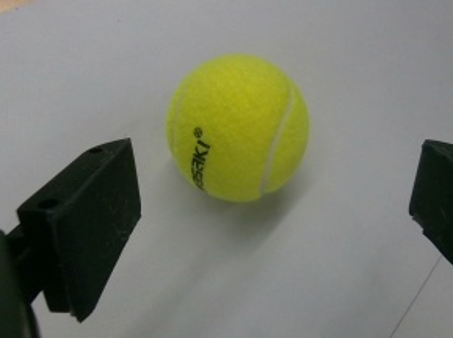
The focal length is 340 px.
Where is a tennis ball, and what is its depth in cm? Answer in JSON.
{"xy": [235, 118], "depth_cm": 13.1}
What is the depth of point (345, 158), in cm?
20.2
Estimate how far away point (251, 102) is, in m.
0.132
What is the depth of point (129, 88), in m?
0.204
